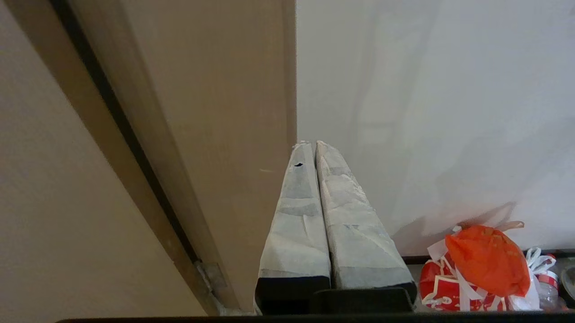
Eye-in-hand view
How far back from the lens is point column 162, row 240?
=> From where the picture was taken, point column 162, row 240 is about 0.567 m away.
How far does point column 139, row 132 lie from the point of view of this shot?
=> In camera coordinates, point column 139, row 132 has a depth of 0.444 m.
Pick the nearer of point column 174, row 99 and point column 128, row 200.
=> Comparing how far point column 174, row 99 and point column 128, row 200 are from the camera, the nearer is point column 174, row 99.
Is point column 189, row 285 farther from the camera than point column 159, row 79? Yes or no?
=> yes
